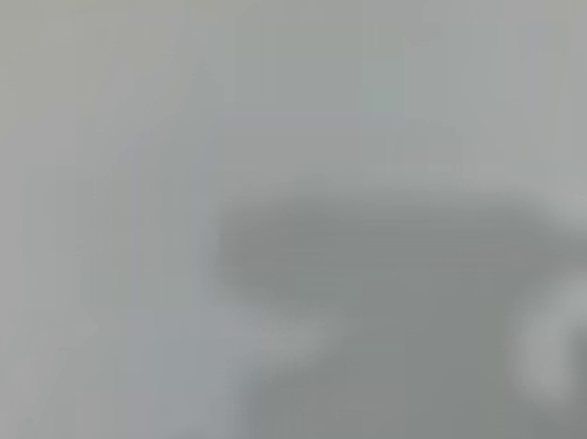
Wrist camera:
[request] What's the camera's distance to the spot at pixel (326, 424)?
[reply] 420 mm
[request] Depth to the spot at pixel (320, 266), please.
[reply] 423 mm
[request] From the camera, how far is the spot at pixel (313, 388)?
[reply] 421 mm
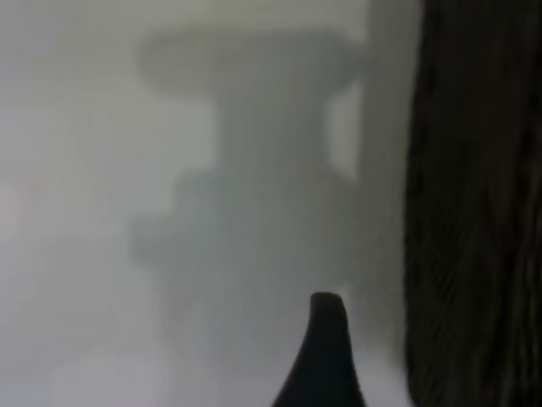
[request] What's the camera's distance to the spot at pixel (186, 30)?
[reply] 252 mm
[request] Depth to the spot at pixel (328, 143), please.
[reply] 265 mm
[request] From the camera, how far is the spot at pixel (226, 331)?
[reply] 275 mm
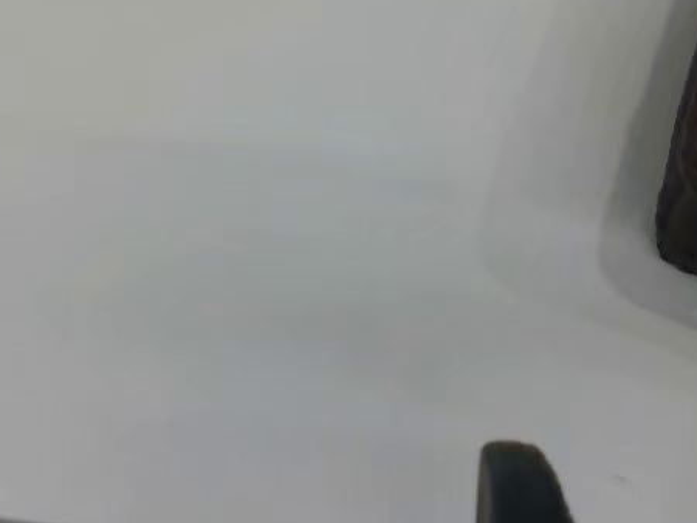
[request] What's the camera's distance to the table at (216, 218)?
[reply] 540 mm
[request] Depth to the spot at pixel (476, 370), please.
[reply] 504 mm
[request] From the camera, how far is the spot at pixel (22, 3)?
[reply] 607 mm
